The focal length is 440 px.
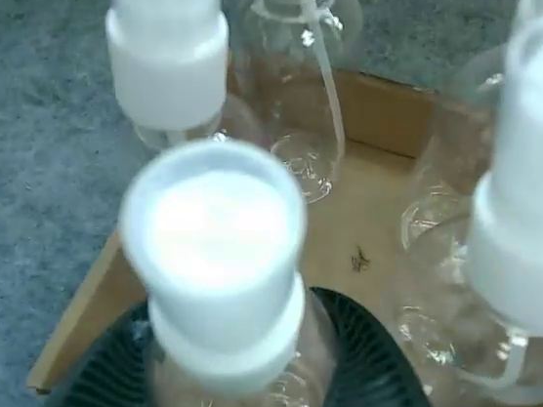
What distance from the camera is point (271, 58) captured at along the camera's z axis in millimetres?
132

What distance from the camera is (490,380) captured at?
0.093 meters

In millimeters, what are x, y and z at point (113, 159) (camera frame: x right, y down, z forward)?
(-79, -22, 219)

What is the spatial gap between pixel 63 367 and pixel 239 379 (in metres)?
0.087

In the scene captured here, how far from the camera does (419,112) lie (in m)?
0.179

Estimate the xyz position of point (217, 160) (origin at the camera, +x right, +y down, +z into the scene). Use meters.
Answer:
(-0.009, -0.007, 0.074)

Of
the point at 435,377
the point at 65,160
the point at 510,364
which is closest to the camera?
the point at 510,364

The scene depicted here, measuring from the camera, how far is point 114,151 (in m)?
0.222

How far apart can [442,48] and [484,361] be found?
189mm

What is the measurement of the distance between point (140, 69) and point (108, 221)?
138 millimetres

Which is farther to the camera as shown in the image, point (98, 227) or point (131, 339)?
point (98, 227)

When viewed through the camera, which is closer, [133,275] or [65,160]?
[133,275]

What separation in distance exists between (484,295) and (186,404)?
0.063 m

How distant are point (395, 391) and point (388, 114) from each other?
0.130m

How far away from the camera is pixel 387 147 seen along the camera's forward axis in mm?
204

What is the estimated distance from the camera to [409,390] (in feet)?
0.271

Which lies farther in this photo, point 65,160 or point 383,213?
point 65,160

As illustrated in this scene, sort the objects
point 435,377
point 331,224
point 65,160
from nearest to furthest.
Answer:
point 435,377 < point 331,224 < point 65,160

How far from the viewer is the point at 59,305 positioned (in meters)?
0.188

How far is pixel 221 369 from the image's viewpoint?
0.080 m

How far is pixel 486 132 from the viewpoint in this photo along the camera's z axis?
0.378 ft

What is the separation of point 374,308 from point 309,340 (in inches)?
3.54

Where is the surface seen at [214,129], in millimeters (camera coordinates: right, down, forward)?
(-13, -17, 101)
